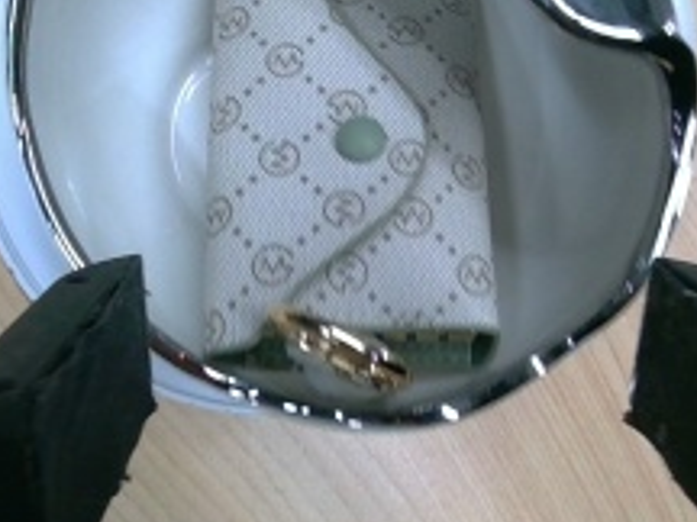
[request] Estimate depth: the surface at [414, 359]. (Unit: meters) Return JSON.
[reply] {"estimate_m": 0.140}
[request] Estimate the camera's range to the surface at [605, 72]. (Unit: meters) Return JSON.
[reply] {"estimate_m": 0.132}
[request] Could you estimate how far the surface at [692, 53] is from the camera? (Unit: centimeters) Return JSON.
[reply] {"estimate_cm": 11.5}
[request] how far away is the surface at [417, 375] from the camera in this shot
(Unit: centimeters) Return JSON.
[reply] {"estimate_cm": 13.8}
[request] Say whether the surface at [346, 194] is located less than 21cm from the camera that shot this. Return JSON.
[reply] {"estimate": true}
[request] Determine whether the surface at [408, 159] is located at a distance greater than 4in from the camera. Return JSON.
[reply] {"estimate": true}
